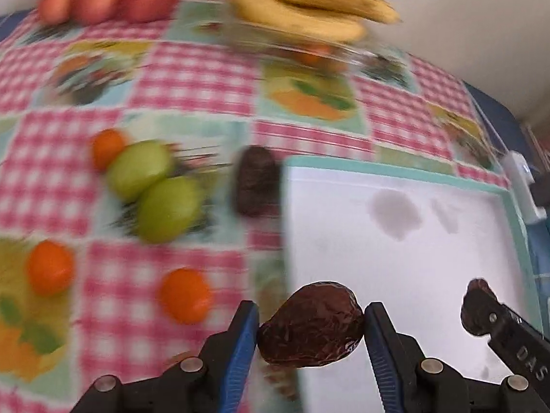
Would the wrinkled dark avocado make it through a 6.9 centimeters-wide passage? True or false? True.
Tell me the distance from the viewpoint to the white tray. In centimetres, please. 25.9 centimeters.
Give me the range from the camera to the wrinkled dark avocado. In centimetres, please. 10.8 centimeters.
